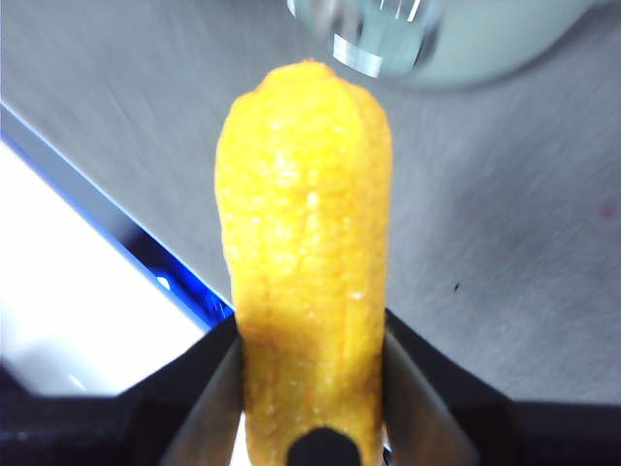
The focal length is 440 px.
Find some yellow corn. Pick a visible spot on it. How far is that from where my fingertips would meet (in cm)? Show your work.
Where the fingertips would meet: pixel (321, 336), depth ≈ 12.3 cm
Yellow corn: pixel (306, 244), depth ≈ 9.2 cm
Ahead = object depth − fingertip depth = 9.2 − 12.3 = -3.1 cm
Right of the fingertips ≈ -0.4 cm
Down from the fingertips ≈ -2.7 cm
Total distance = √(ahead² + right² + down²) = √((-3.1)² + (-0.4)² + (-2.7)²) = 4.1 cm
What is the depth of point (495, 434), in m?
0.063
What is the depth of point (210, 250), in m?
0.356
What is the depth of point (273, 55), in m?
0.359
